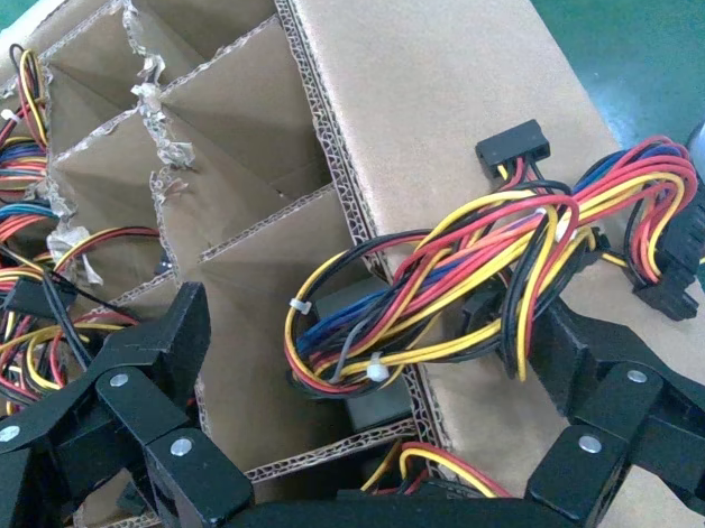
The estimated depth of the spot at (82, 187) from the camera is 28 centimetres.
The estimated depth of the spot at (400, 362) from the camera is 15 centimetres.
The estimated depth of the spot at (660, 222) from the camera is 17 centimetres.
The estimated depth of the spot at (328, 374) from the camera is 16 centimetres.
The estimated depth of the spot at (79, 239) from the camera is 27 centimetres.
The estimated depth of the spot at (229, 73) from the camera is 25 centimetres.
